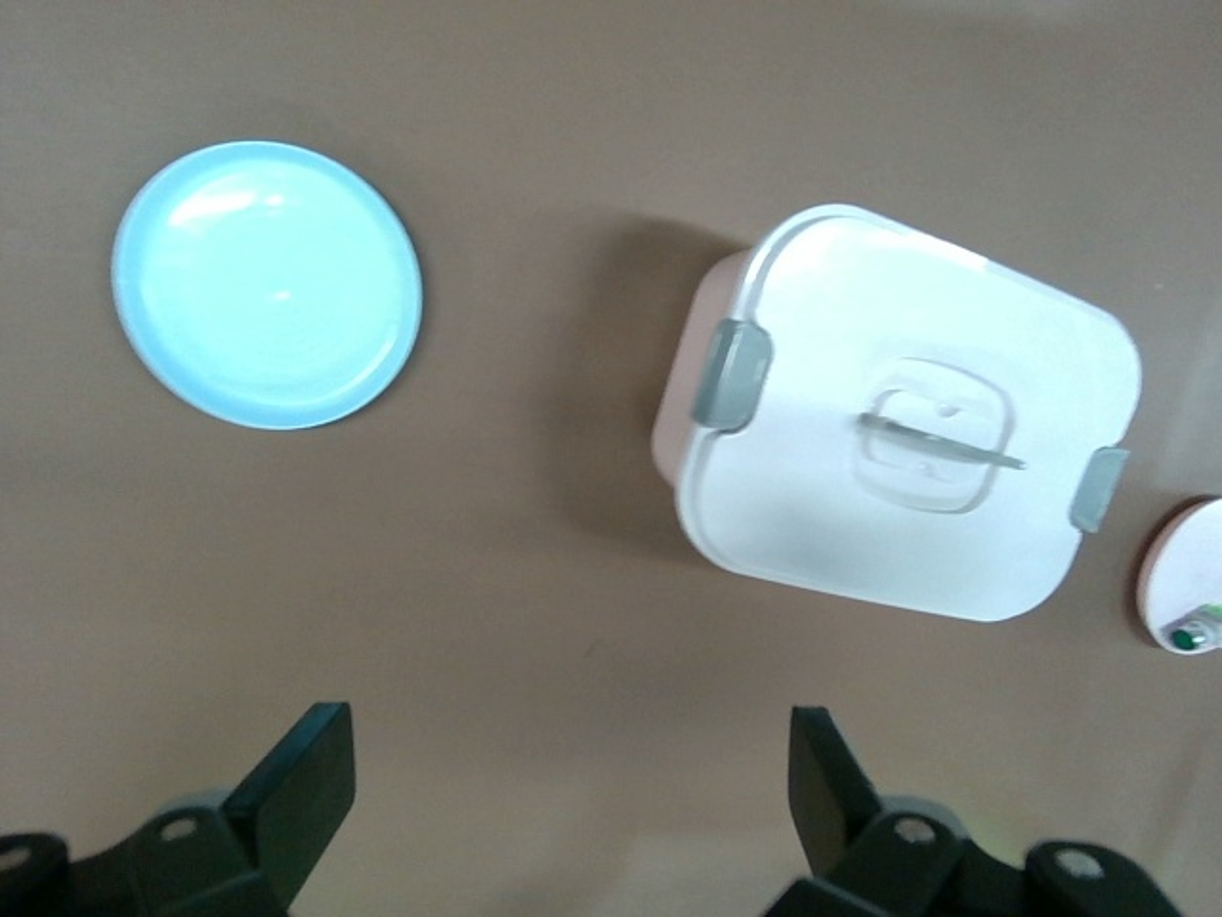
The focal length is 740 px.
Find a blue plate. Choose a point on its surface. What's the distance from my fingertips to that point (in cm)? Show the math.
Where the fingertips would meet: pixel (570, 746), depth ≈ 16.4 cm
Blue plate: pixel (264, 272), depth ≈ 49.0 cm
Ahead = object depth − fingertip depth = 49.0 − 16.4 = 32.6 cm
Right of the fingertips ≈ -22.4 cm
Down from the fingertips ≈ -19.2 cm
Distance = √(ahead² + right² + down²) = √(32.6² + (-22.4)² + (-19.2)²) = 44.0 cm
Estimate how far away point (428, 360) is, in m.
0.536
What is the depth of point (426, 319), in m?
0.530
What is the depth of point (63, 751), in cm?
53.3
